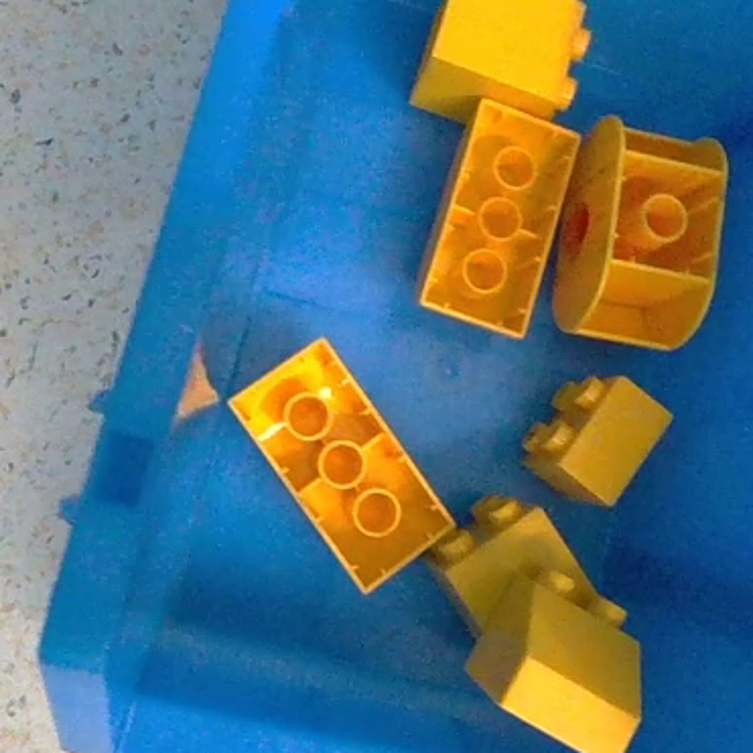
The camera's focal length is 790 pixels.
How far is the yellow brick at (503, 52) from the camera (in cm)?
22.3
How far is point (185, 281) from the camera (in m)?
0.13
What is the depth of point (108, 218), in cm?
23.7
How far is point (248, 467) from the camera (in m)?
0.23
